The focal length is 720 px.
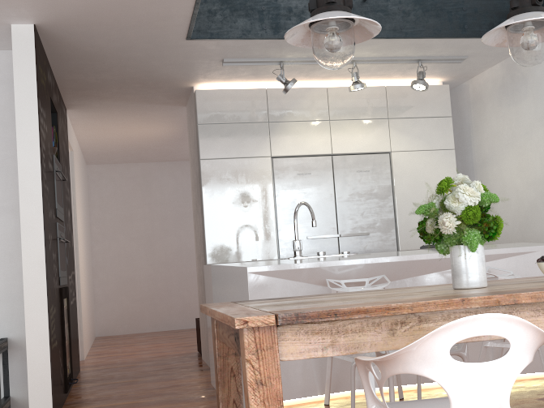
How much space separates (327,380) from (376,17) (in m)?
2.71

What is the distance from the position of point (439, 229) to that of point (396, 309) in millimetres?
611

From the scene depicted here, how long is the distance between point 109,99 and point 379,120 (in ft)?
8.22

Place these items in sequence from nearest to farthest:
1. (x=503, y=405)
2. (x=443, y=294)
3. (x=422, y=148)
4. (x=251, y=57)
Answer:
(x=503, y=405) → (x=443, y=294) → (x=251, y=57) → (x=422, y=148)

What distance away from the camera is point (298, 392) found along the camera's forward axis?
14.3 feet

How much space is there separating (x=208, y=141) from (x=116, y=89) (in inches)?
37.4

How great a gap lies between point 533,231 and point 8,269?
4.13 meters

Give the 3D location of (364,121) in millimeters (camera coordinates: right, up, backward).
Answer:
(848, 758, -6594)

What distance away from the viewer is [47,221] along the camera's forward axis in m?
4.67

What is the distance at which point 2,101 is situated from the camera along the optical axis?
5.05 meters

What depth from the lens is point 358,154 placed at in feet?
21.8

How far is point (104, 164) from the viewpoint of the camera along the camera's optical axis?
1063cm

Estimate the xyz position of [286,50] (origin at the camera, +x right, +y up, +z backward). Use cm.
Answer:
(11, 118, -556)

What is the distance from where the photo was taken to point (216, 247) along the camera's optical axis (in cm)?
622

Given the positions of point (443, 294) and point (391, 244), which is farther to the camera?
point (391, 244)

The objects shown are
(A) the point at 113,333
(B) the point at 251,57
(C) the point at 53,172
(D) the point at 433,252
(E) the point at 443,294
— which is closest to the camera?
(E) the point at 443,294

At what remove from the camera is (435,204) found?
2735 millimetres

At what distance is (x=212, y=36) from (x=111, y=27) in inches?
28.6

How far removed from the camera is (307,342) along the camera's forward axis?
219 centimetres

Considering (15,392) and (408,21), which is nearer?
(15,392)

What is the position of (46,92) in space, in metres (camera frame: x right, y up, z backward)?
(-1.59, 0.78, -5.11)

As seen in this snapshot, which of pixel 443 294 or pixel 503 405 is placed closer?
pixel 503 405

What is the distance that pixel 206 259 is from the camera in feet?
20.3
